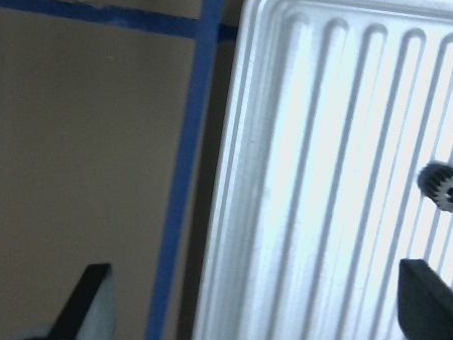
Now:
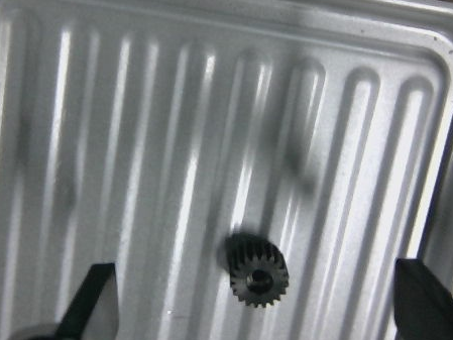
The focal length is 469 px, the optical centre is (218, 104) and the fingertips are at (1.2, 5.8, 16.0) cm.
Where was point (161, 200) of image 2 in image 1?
[381, 143]
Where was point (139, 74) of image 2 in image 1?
[373, 55]
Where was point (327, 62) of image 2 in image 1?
out of view
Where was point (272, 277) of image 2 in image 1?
out of view
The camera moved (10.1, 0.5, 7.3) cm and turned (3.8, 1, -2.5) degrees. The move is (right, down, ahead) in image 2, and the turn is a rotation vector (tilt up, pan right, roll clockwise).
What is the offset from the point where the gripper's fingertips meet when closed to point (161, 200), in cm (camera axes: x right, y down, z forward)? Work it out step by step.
Match in image 1: (381, 143)
Lens distortion: small
Without the rotation = (381, 143) rotated by (-3.8, -1, 2.5) degrees = (371, 181)
Disparity in x = 371 - 161 = 210 px
Pixels from centre = 371 - 218 = 153 px
Depth = (focal length × move right - pixels from centre × move ahead) / disparity = (469 × 10.1 - 153 × 7.3) / 210 = (4736.9 - 1116.9) / 210 = 3620 / 210 = 17.2 cm
Right of the camera = (x - centre x) × depth / focal length = (161 - 218) × 17.2 / 469 = -2.1 cm
Down from the camera = (y - centre y) × depth / focal length = (200 - 104) × 17.2 / 469 = 3.5 cm
Offset = (right, down, depth) - fingertips = (-2.1, 3.5, 17.2) - (1.2, 5.8, 16.0) = (-3.3, -2.3, 1.2) cm
If I closed now, would that point be between the fingertips? no
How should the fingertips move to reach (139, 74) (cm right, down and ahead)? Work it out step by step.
Match in image 1: (373, 55)
Lens distortion: small
Without the rotation = (373, 55) rotated by (-3.8, -1, 2.5) degrees = (365, 93)
Disparity in x = 365 - 139 = 226 px
Pixels from centre = 365 - 218 = 147 px
Depth = (focal length × move right - pixels from centre × move ahead) / disparity = (469 × 10.1 - 147 × 7.3) / 226 = (4736.9 - 1073.1) / 226 = 3663.8 / 226 = 16.2 cm
Right of the camera = (x - centre x) × depth / focal length = (139 - 218) × 16.2 / 469 = -2.7 cm
Down from the camera = (y - centre y) × depth / focal length = (74 - 104) × 16.2 / 469 = -1.0 cm
Offset = (right, down, depth) - fingertips = (-2.7, -1.0, 16.2) - (1.2, 5.8, 16.0) = (-3.9, -6.8, 0.2) cm
If I closed now, would that point be between the fingertips? no
